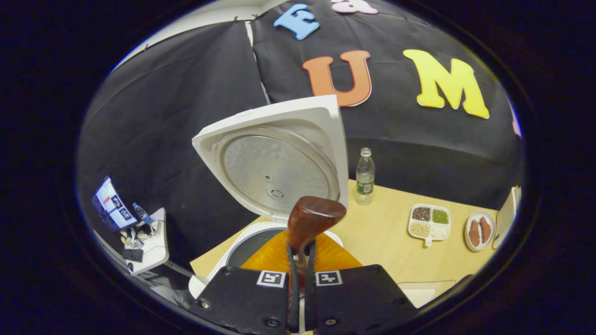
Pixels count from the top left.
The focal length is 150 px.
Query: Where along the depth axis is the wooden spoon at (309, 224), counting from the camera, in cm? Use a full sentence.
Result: The wooden spoon at (309, 224) has a depth from the camera of 8.8 centimetres.
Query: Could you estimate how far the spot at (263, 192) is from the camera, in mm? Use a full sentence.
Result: The camera is separated from the spot at (263, 192) by 254 millimetres.
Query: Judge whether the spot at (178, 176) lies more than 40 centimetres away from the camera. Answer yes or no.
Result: yes
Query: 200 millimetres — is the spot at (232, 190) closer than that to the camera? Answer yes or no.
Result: no
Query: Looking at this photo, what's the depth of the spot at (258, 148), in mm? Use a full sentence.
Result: The spot at (258, 148) lies at roughly 183 millimetres from the camera.
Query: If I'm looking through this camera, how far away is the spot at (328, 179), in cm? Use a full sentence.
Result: The camera sees the spot at (328, 179) at a depth of 18.1 centimetres.
